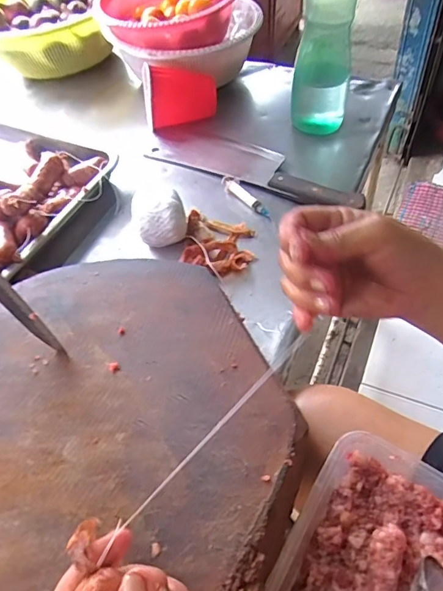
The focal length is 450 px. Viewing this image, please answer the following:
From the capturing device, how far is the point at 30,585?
30.7 cm

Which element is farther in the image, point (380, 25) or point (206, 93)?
point (380, 25)

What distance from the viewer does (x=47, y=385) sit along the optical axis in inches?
15.70

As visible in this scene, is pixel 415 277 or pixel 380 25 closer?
pixel 415 277

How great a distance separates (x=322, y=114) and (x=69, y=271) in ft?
1.61

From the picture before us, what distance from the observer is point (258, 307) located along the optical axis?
1.748 ft

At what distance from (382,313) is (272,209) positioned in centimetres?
32.1

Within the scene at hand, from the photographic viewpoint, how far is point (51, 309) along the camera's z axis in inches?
17.71

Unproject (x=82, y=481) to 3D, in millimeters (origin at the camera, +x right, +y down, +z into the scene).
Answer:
(-101, 137, 344)

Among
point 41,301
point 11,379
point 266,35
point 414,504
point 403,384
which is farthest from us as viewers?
point 266,35

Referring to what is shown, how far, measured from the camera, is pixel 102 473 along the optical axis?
0.35 metres

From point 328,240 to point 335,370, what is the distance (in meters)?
0.98

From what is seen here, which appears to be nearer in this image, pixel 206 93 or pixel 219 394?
pixel 219 394

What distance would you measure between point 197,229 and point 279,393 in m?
0.31

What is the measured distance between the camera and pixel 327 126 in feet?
2.36

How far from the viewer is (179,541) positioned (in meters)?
0.31

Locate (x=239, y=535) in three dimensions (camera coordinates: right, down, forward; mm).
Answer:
(13, 163, 308)

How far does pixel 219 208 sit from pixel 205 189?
0.04 metres

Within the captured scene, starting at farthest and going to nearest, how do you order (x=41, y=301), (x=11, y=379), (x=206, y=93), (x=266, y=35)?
1. (x=266, y=35)
2. (x=206, y=93)
3. (x=41, y=301)
4. (x=11, y=379)

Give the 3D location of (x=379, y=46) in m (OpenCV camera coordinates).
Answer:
(0.802, -1.264, 2.227)

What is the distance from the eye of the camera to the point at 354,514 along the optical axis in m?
0.37

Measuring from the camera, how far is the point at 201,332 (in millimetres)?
413

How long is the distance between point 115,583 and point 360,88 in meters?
0.83
